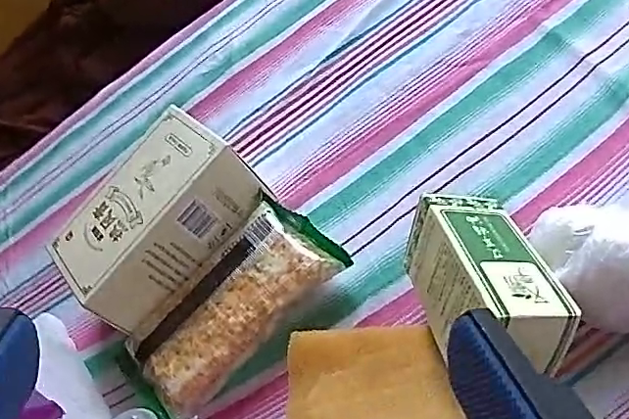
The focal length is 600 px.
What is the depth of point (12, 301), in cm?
35.8
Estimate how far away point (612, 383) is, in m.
0.165
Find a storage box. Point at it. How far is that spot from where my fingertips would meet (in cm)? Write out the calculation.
Where the fingertips would meet: pixel (247, 310), depth ≈ 12.9 cm
Storage box: pixel (181, 193), depth ≈ 26.1 cm
Ahead = object depth − fingertip depth = 26.1 − 12.9 = 13.2 cm
Right of the fingertips ≈ -2.7 cm
Down from the fingertips ≈ -1.5 cm
Total distance = √(ahead² + right² + down²) = √(13.2² + (-2.7)² + (-1.5)²) = 13.6 cm
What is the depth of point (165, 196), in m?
0.265
